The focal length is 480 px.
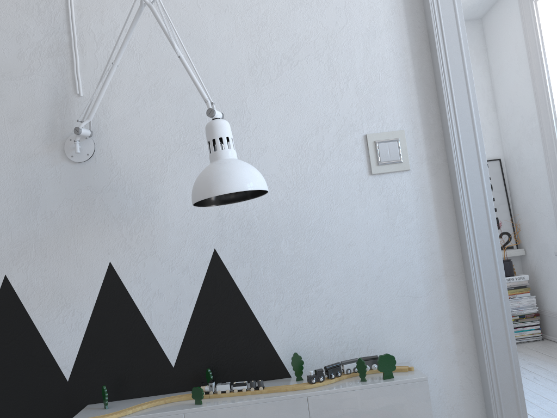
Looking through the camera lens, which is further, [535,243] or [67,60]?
[535,243]

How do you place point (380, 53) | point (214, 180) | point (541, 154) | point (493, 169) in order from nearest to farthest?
point (214, 180) → point (380, 53) → point (541, 154) → point (493, 169)

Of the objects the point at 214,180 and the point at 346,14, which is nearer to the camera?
the point at 214,180

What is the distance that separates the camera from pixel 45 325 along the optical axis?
145 cm

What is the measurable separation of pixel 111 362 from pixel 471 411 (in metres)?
1.10

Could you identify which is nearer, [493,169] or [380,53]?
[380,53]

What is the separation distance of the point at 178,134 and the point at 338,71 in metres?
0.54

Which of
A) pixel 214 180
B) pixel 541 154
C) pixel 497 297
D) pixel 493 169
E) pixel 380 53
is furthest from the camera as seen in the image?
pixel 493 169

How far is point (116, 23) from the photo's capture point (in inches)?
60.2

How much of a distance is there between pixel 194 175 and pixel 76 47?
1.81 ft

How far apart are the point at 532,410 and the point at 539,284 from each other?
1811 mm

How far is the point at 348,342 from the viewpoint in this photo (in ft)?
4.81

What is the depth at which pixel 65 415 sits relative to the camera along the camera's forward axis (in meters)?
1.43

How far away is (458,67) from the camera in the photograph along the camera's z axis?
4.91 feet

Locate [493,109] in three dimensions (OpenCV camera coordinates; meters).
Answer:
(1.99, -0.96, 4.46)

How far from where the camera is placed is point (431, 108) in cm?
153

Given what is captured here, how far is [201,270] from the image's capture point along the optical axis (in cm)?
147

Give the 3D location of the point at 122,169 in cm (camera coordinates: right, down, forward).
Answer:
(-48, -13, 149)

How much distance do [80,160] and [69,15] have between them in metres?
0.47

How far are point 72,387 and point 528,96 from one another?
3908 millimetres

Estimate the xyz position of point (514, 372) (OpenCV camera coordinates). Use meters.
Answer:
(0.69, 0.47, 1.42)

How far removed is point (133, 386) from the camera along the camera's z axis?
1.44 meters

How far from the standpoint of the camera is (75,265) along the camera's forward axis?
4.81 ft
